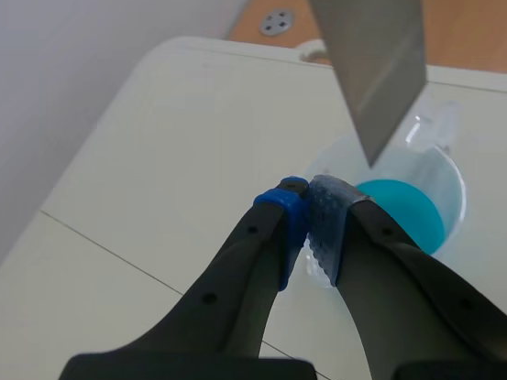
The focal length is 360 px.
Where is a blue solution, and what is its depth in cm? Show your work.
Pixel: (402, 200)
Edge pixels: (379, 180), (444, 241)
Span in the image = √((444 − 379)² + (241 − 180)²) = 89 px
Real span ≈ 6.3 cm
Depth = focal length × real span / span in the image = 360 × 6.3 / 89 = 25.5 cm
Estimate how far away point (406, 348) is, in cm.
7.2
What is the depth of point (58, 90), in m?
0.536
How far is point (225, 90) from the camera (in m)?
0.418
